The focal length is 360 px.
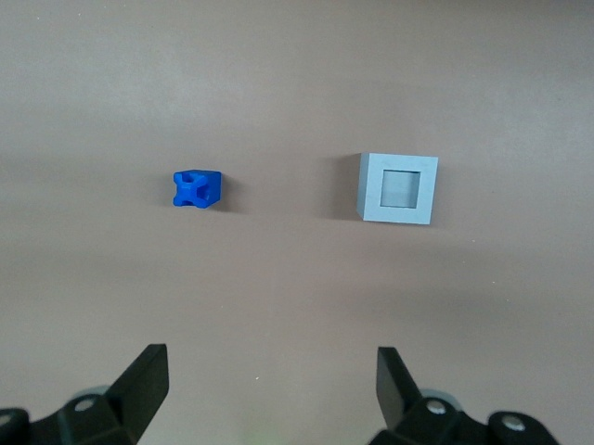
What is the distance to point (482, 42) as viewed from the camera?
512 mm

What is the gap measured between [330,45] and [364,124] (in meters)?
0.12

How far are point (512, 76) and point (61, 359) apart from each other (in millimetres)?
863

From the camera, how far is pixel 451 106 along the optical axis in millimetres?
530

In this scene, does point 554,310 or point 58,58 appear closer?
point 58,58

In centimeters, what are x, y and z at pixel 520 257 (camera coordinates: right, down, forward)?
(35.4, 5.5, 57.4)

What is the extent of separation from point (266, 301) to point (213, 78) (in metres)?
0.36

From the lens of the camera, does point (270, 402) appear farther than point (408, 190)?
Yes

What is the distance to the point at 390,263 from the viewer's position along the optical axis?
1.897 ft

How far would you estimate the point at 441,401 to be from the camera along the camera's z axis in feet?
0.33

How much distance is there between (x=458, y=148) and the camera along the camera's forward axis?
542 millimetres

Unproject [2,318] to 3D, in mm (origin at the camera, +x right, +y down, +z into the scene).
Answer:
(-506, 162, 601)

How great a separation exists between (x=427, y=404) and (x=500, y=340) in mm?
605

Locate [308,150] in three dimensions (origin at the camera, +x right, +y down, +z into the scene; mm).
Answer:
(11, -110, 545)

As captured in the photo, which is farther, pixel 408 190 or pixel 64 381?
pixel 64 381

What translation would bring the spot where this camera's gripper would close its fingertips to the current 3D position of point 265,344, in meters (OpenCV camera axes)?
(-0.050, 0.154, 0.453)

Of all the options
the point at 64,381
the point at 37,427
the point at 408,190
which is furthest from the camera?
the point at 64,381

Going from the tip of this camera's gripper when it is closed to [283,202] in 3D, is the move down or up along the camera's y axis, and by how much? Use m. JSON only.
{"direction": "up", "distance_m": 0.085}

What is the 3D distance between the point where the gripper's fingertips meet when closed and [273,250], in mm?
422

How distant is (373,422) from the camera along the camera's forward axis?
63.6 centimetres

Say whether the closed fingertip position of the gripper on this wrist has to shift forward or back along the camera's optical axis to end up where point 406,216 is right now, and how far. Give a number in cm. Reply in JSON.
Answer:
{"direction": "forward", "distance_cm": 32.8}

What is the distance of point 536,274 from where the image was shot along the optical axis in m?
0.58

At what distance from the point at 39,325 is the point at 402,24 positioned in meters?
0.76

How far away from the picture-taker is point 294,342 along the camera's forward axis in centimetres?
60.7

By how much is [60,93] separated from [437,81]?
0.56m

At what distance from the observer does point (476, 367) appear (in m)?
0.61

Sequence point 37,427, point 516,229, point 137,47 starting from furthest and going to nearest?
point 516,229 > point 137,47 > point 37,427
